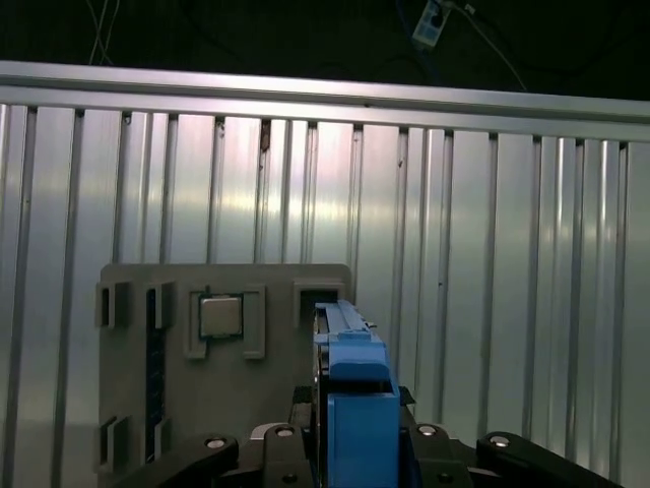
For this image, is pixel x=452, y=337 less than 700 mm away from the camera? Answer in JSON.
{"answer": true}
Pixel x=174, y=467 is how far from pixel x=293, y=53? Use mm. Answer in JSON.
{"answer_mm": 1263}
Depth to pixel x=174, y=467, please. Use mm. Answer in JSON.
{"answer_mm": 95}
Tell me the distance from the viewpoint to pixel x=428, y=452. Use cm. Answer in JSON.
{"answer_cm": 10.2}
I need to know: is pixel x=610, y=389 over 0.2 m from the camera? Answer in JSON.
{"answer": true}
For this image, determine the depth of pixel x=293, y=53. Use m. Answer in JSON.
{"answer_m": 1.188}
